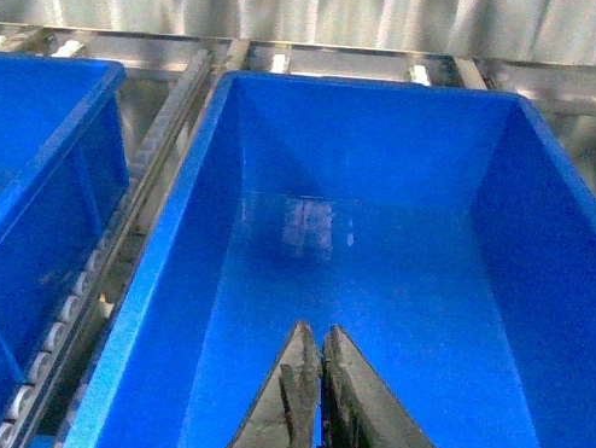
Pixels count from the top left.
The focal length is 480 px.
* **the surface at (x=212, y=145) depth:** 53 centimetres
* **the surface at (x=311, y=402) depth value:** 7 centimetres
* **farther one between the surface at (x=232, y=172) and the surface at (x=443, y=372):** the surface at (x=232, y=172)
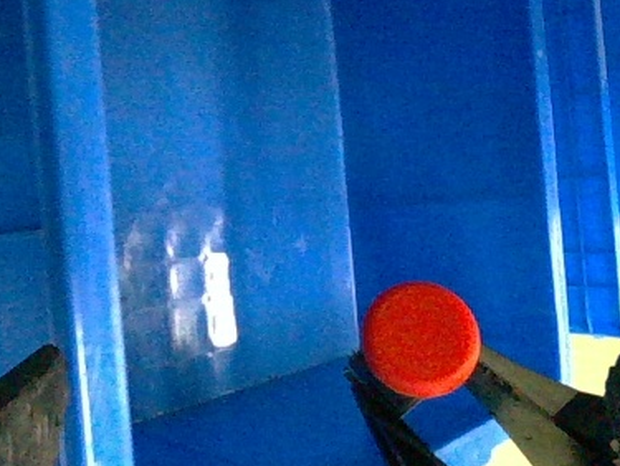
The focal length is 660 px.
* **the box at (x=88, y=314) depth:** 19 centimetres
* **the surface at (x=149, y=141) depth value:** 42 centimetres
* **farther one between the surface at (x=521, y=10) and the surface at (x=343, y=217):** the surface at (x=343, y=217)
